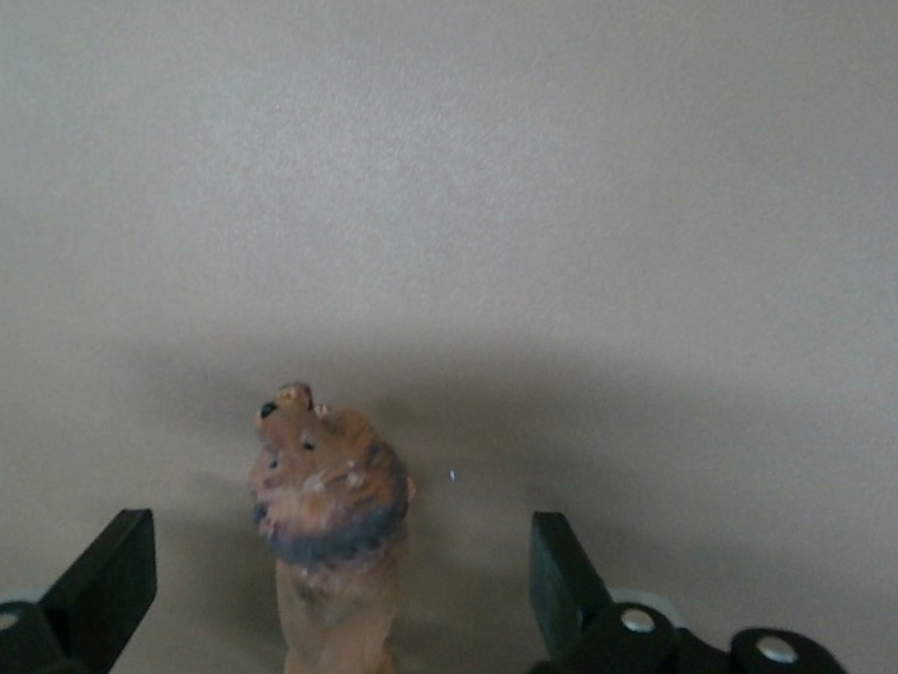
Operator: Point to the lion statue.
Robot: 327,517
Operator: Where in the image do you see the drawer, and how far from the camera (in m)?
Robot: I can't see the drawer here.
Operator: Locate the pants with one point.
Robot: I can't find the pants in this picture.
